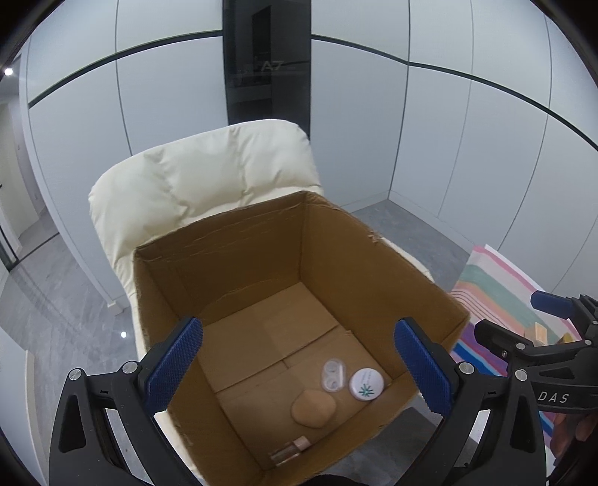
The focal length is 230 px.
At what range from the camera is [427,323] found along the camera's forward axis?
23.6 cm

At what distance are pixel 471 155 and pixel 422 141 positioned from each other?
13.40 inches

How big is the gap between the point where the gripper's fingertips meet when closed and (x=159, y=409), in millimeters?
91

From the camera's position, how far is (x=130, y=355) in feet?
2.34

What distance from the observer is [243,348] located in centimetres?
36.8

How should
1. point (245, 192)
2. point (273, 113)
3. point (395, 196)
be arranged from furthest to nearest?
point (395, 196)
point (273, 113)
point (245, 192)

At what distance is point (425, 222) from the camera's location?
1387 mm

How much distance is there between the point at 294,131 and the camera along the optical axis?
481mm

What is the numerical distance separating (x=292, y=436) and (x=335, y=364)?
5.46 inches

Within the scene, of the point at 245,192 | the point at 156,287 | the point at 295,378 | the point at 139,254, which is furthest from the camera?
the point at 245,192

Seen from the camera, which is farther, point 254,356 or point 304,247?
point 304,247

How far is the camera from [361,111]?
100.3 centimetres

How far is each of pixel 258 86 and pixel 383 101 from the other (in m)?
0.76

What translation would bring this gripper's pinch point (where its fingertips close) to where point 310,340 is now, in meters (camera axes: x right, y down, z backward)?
(0.022, 0.121, -0.254)

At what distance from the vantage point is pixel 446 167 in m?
1.09

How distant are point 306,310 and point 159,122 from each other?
0.74m

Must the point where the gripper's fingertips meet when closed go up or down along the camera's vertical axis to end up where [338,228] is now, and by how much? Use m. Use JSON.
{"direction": "up", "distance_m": 0.070}

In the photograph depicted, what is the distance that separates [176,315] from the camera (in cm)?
33.5

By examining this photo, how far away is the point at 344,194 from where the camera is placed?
4.301 feet

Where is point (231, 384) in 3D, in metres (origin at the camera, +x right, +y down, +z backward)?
(-0.107, 0.213, -0.317)

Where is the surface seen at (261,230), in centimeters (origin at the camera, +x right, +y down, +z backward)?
(-5.6, -3.4, -35.4)

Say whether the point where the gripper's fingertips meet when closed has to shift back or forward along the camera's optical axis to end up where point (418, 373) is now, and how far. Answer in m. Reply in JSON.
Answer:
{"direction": "back", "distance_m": 0.054}

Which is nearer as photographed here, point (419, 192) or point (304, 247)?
point (304, 247)

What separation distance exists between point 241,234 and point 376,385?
32.0cm

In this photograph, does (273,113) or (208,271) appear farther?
(273,113)

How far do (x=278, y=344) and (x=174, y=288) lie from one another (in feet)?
0.65

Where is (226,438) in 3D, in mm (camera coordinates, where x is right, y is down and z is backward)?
(-85, 222, -197)
